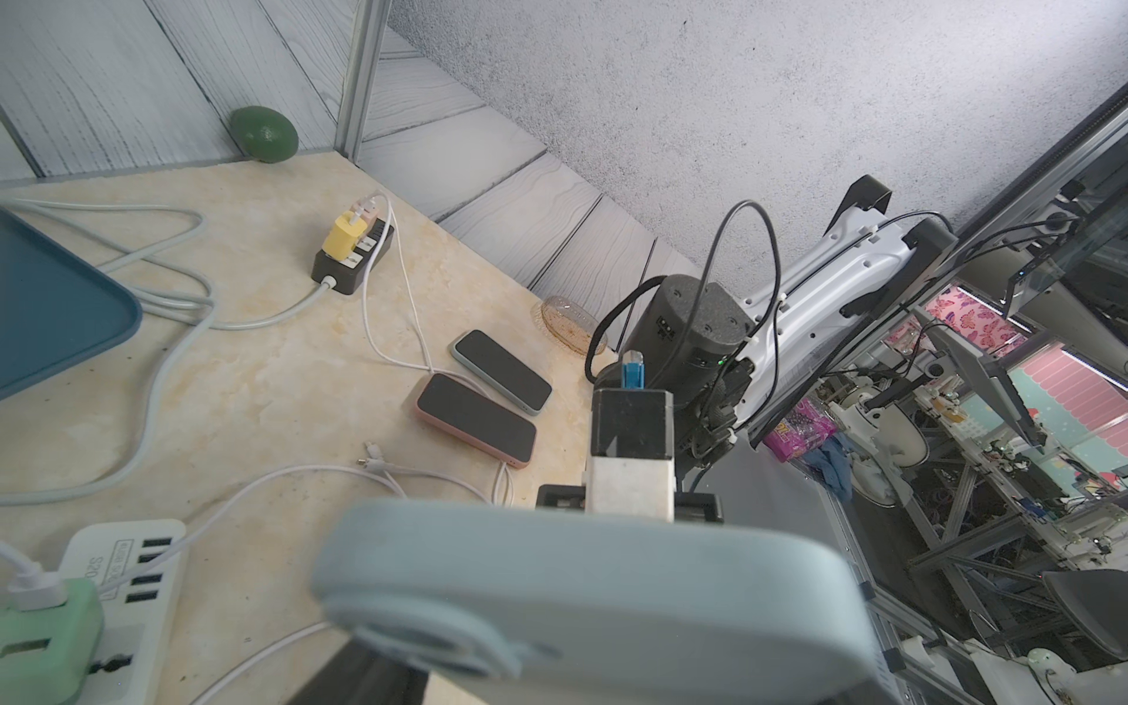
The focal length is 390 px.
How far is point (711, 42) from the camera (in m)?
0.631
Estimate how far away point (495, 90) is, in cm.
71.6
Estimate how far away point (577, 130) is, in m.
0.724
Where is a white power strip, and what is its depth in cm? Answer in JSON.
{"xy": [107, 549], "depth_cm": 22.9}
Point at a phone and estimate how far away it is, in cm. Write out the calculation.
Pixel: (452, 407)
Edges: (422, 391), (532, 450)
Size in the image = sqrt((532 - 422)**2 + (450 - 391)**2) = 125 px
True size ~ 14.8 cm
Depth = focal length * true size / size in the image = 390 * 14.8 / 125 = 46.2 cm
